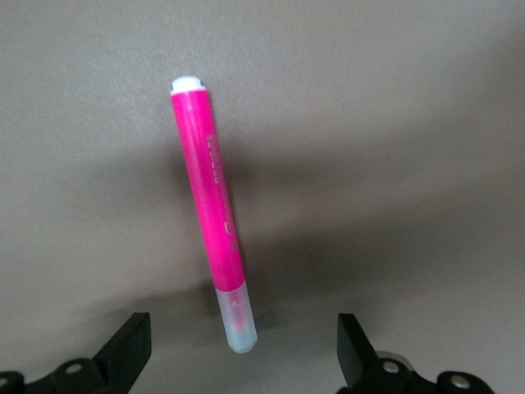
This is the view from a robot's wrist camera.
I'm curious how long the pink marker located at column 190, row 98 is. 12.8 cm
